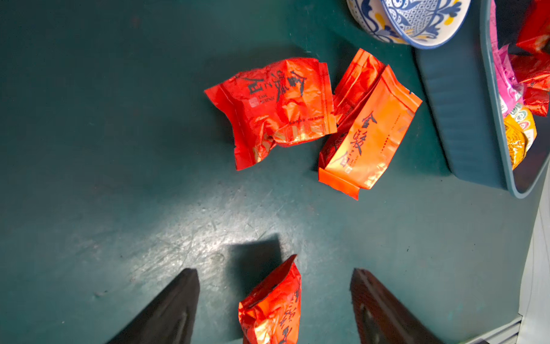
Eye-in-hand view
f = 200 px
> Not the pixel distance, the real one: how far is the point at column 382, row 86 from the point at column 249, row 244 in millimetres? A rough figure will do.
159
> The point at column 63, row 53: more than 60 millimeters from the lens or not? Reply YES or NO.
YES.
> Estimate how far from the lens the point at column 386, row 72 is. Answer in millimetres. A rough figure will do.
158
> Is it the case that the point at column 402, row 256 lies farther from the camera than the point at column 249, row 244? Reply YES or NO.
YES.
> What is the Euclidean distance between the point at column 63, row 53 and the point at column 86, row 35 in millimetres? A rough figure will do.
15
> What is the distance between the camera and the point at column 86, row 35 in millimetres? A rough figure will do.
109
